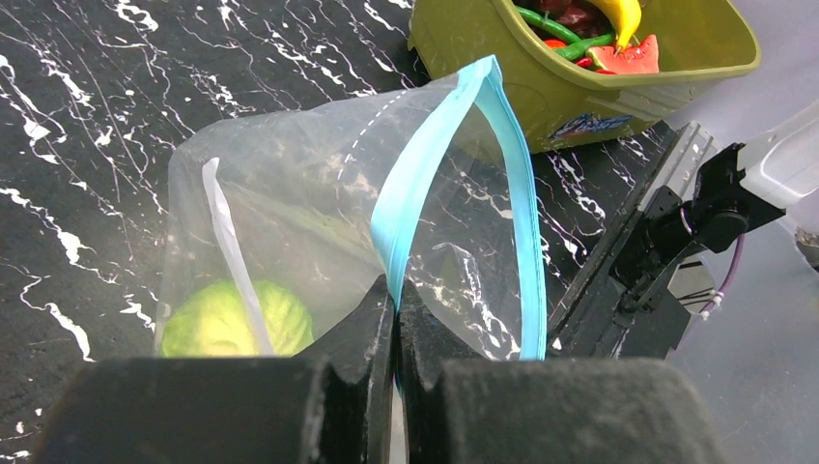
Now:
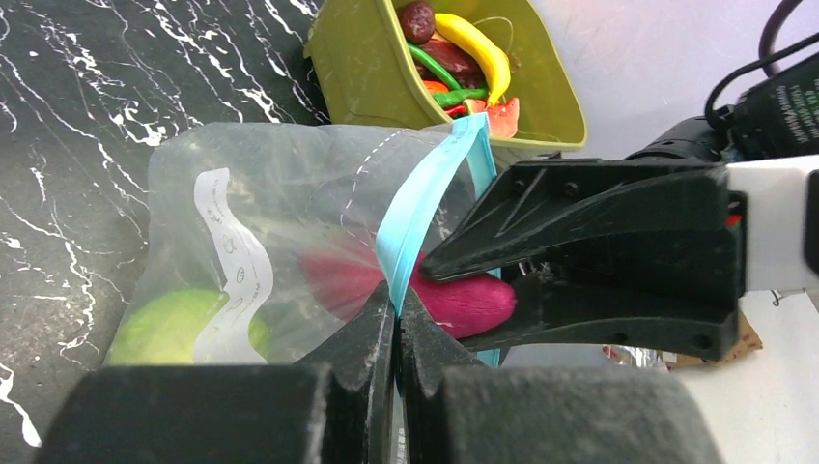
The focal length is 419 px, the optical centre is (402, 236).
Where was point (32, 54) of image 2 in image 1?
[187, 100]
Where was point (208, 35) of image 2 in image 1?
[318, 49]
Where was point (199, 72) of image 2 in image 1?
[314, 85]
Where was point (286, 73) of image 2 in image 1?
[393, 68]
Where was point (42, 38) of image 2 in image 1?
[192, 85]
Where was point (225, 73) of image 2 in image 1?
[337, 81]
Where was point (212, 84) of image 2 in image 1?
[327, 93]
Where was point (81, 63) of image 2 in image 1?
[221, 98]
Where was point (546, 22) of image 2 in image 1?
out of view
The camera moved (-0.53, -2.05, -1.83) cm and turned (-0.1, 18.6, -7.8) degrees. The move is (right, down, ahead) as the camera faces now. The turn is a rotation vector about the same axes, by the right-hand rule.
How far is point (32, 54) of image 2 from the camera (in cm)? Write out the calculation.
In image 1: (187, 100)
Lens distortion: small
Corrected for the turn = (187, 100) rotated by (0.1, -18.6, 7.8) degrees = (2, 17)
Shift in y = 17 - 54 = -37 px
Pixels from centre = 17 - 236 = -219 px
Depth = (focal length × move down - pixels from centre × move ahead) / shift = (419 × (-2.05) - (-219) × (-1.83)) / (-37) = (-858.95 - 400.77) / (-37) = -1259.72 / (-37) = 34.0 cm
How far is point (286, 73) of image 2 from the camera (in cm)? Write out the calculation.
In image 1: (393, 68)
Lens distortion: small
Corrected for the turn = (393, 68) rotated by (0.1, -18.6, 7.8) degrees = (276, 49)
Shift in y = 49 - 73 = -24 px
Pixels from centre = 49 - 236 = -187 px
Depth = (focal length × move down - pixels from centre × move ahead) / shift = (419 × (-2.05) - (-187) × (-1.83)) / (-24) = (-858.95 - 342.21) / (-24) = -1201.16 / (-24) = 50.0 cm
